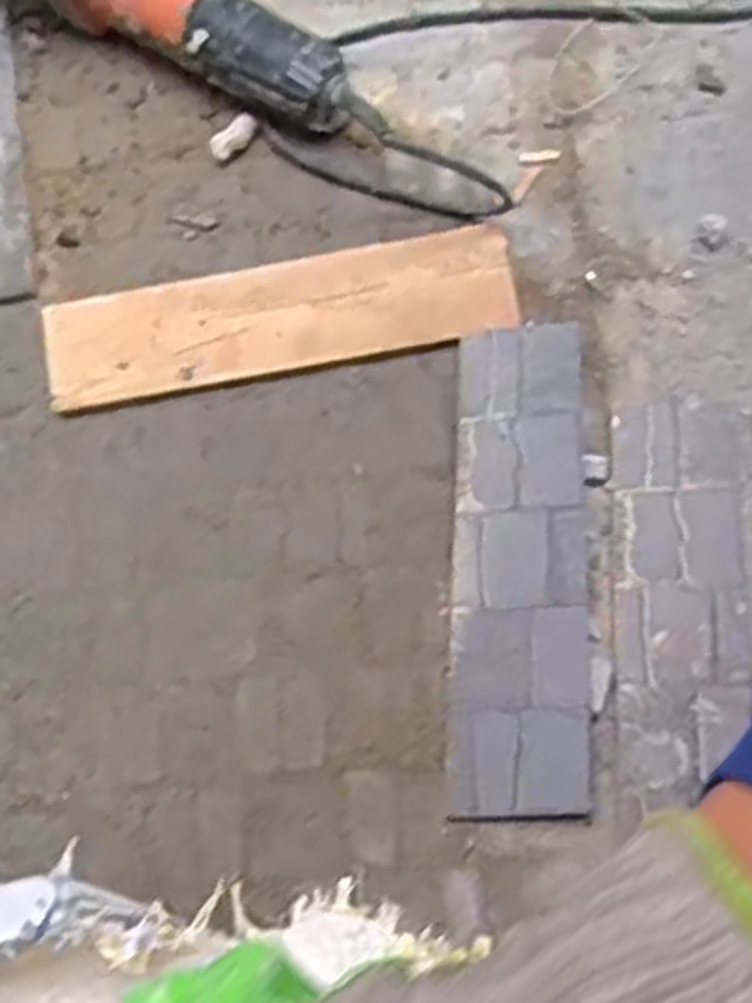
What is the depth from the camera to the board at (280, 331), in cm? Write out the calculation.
Edges: (45, 363), (513, 275)
Real span across the view ≈ 30.5 cm
Span in the image = sqrt((513 - 45)^2 + (363 - 275)^2) = 476 px
Focal length ≈ 1110 px
Depth = focal length * real span / span in the image = 1110 * 30.5 / 476 = 71.1 cm
